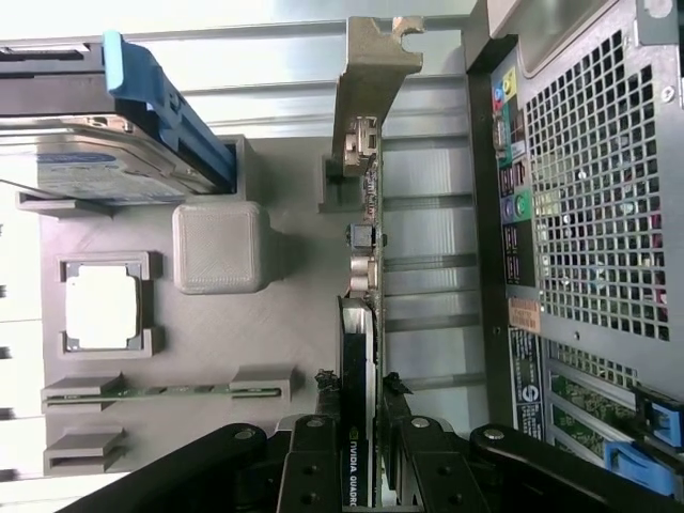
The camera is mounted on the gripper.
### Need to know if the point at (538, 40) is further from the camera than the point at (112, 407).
no

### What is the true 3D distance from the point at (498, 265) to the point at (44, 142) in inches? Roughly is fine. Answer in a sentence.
The straight-line distance between the point at (498, 265) and the point at (44, 142) is 9 inches.

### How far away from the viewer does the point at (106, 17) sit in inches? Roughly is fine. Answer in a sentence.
Measured from the camera, the point at (106, 17) is 11 inches away.

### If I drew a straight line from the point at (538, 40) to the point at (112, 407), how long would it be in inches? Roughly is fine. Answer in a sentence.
The actual distance between the point at (538, 40) and the point at (112, 407) is close to 13 inches.

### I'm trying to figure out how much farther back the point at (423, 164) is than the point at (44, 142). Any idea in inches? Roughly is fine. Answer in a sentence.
Along the depth axis, the point at (423, 164) lies beyond the point at (44, 142) by 6 inches.

